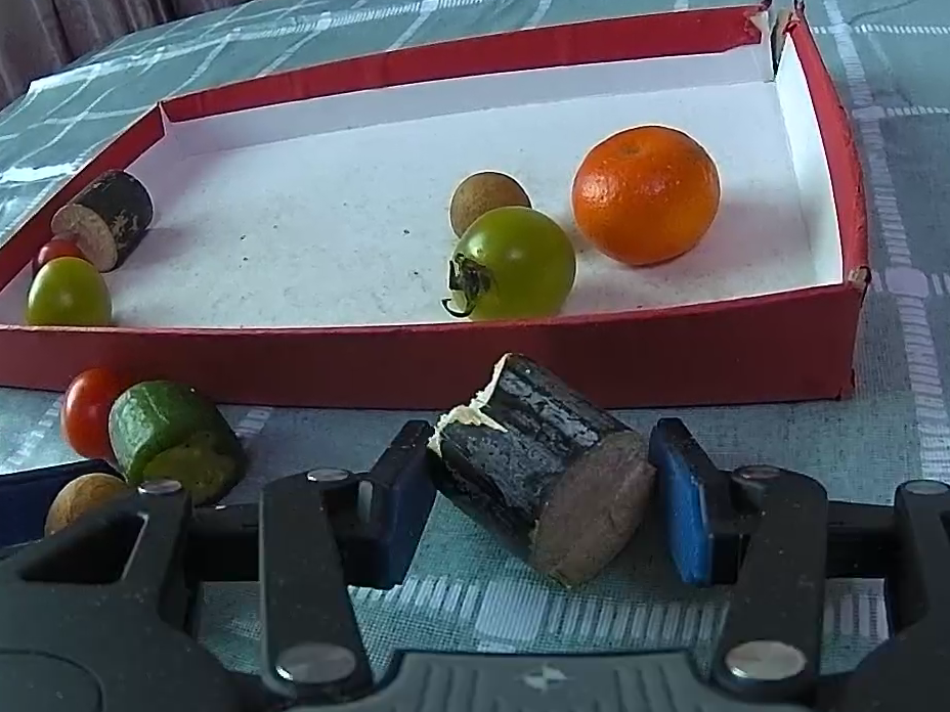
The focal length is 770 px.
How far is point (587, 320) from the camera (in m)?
0.165
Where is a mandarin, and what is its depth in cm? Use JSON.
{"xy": [644, 189], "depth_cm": 21.7}
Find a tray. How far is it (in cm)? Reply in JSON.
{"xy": [286, 272], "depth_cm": 26.5}
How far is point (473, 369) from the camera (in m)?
0.180
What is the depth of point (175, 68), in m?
0.563
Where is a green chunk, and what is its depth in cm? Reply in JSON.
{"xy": [167, 430], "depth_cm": 17.1}
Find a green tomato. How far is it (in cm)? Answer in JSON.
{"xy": [513, 263], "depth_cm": 19.8}
